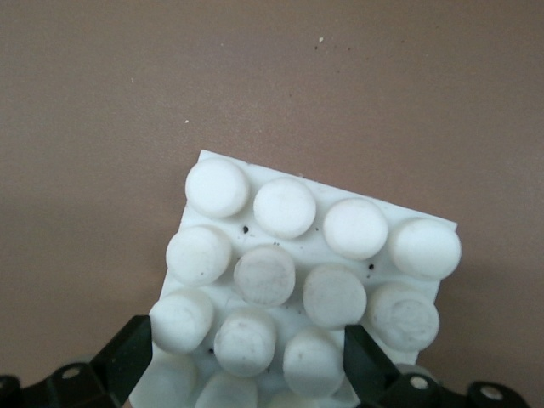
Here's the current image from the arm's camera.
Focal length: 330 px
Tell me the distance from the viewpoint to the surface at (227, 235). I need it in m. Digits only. 0.154
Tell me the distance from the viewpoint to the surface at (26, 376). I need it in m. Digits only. 0.178
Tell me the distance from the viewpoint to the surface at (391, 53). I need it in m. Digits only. 0.165
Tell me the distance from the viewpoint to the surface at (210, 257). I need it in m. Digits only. 0.143
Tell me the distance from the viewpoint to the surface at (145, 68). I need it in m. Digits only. 0.175
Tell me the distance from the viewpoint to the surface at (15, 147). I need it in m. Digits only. 0.181
